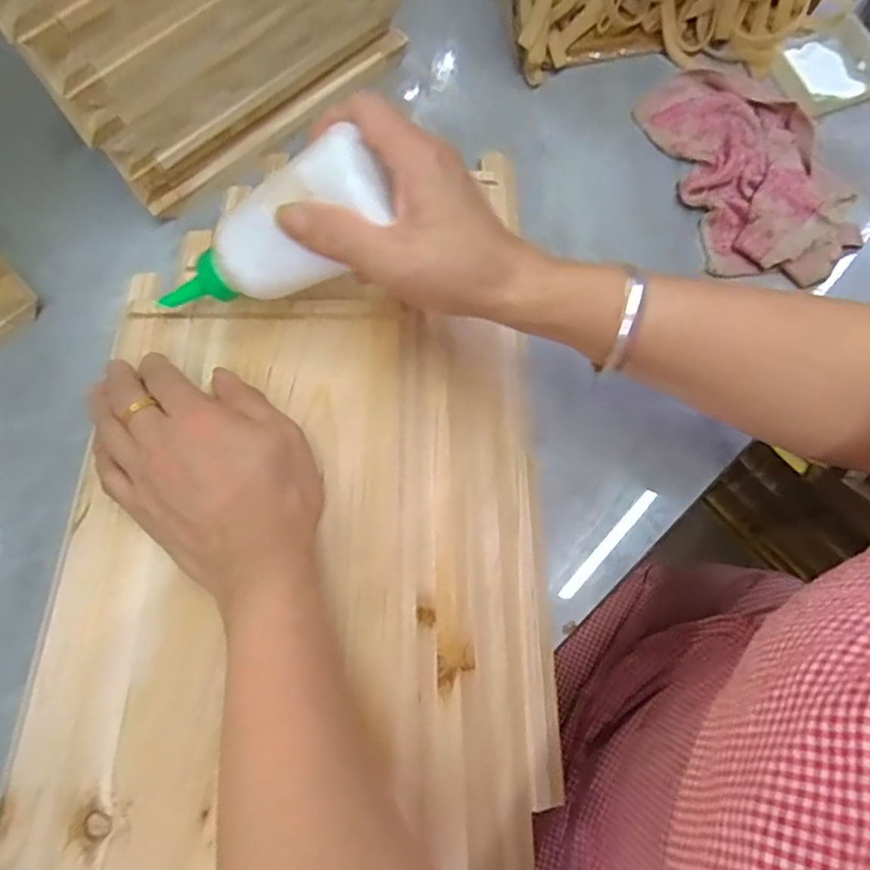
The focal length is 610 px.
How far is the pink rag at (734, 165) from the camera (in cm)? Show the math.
Edges: (702, 69), (807, 289)
Physical size ≈ 18.8 cm
Size in the image = √((807 − 702)² + (289 − 69)²) = 244 px
Depth = focal length × physical size ÷ size in the image = 610 × 18.8 ÷ 244 = 47.0 cm
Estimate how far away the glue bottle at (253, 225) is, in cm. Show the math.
Edges: (160, 306), (358, 129)
Physical size ≈ 14.2 cm
Size in the image = √((358 − 160)² + (306 − 129)²) = 266 px
Depth = focal length × physical size ÷ size in the image = 610 × 14.2 ÷ 266 = 32.6 cm
